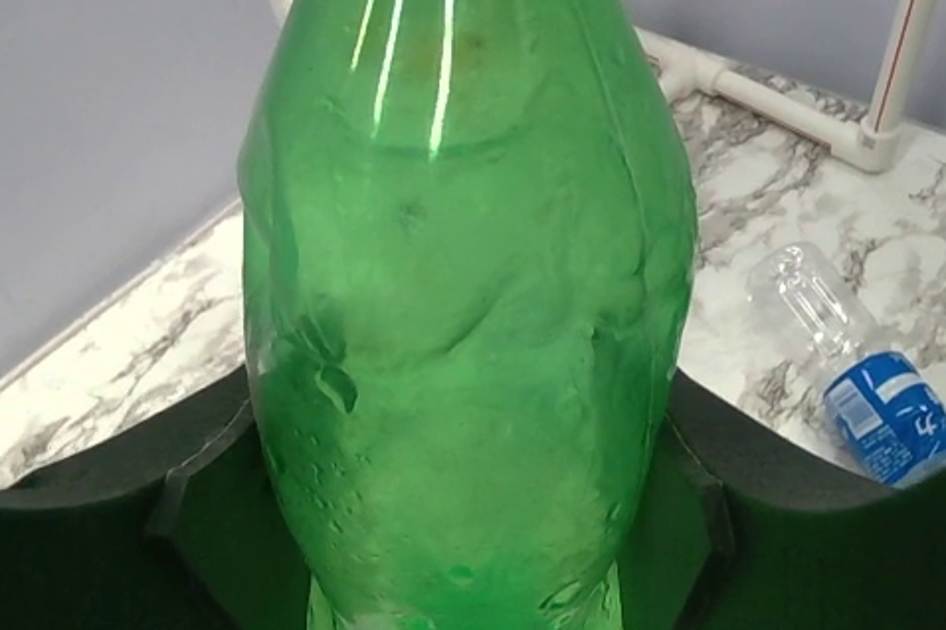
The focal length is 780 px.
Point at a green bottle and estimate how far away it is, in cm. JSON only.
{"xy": [470, 216], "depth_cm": 7.3}
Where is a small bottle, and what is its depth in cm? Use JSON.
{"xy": [887, 415], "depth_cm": 47.8}
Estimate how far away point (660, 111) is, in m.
0.084
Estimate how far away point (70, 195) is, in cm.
64.0
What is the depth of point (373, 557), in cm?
9.1
